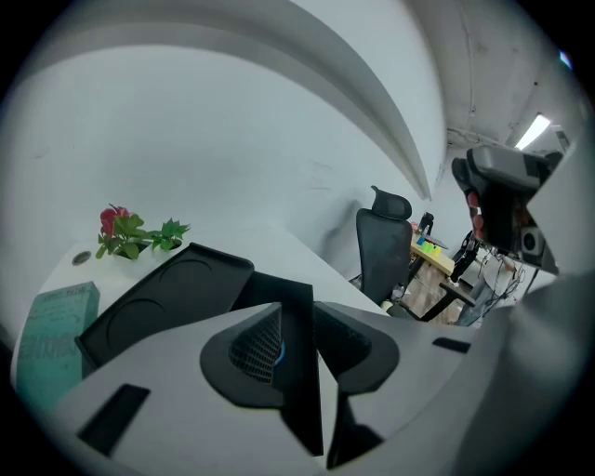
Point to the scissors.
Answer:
(283, 351)

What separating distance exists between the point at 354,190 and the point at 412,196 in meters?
1.792

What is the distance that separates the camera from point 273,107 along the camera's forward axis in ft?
1.161

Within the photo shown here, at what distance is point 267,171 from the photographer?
0.456 meters

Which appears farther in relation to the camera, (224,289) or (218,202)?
(218,202)

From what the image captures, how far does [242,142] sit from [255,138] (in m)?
0.044

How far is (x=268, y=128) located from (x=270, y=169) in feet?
0.448

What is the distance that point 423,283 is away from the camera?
1.859 metres

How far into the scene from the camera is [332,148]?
56.4 centimetres

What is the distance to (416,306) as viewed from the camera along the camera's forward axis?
137.4 centimetres

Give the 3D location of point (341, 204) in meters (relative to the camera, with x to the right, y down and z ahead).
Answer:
(0.257, -0.182, 0.786)

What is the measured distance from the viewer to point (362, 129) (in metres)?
0.608

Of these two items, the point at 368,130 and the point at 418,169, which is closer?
the point at 368,130

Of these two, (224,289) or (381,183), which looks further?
(381,183)

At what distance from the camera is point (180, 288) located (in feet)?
0.509

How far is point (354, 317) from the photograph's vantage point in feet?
0.240

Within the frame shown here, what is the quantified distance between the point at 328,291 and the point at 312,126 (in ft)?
1.886

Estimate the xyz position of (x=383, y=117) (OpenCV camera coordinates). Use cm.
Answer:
(50.2, -68.9, 59.9)
